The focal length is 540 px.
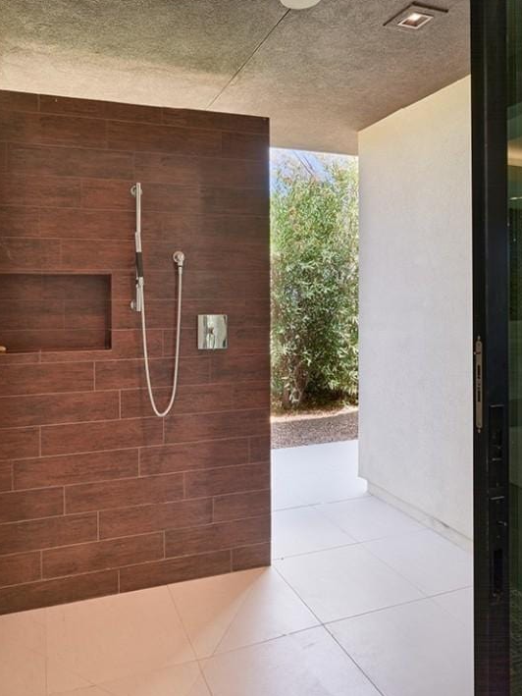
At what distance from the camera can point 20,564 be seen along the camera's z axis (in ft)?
7.84

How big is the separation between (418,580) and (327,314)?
10.1ft

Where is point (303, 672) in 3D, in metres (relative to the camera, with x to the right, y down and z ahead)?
(0.16, 1.19, 1.95)

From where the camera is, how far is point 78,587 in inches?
97.4

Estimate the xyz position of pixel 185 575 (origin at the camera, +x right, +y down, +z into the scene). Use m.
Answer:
(-0.37, 1.12, 2.64)

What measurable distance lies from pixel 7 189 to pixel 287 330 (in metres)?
3.23

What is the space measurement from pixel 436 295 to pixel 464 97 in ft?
3.44

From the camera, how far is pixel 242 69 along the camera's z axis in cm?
270

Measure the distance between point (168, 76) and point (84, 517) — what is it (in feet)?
7.29

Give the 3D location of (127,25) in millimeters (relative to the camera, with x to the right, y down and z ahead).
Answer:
(-554, -1334, 2247)

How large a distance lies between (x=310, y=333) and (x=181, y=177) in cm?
293

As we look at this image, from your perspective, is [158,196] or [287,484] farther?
[287,484]

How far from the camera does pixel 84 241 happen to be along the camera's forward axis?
8.02 feet

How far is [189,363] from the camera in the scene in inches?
103

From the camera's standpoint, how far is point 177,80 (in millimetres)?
2849

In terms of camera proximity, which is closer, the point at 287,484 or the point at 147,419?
the point at 147,419

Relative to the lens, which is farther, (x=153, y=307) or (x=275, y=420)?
(x=275, y=420)

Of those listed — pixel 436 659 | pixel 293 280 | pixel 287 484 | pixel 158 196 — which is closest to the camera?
pixel 436 659

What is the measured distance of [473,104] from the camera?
3.66ft

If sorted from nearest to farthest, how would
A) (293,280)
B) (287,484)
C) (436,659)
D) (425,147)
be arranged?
(436,659)
(425,147)
(287,484)
(293,280)

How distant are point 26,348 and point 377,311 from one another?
88.4 inches

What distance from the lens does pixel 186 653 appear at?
2078mm

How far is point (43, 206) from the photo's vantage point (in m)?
2.39
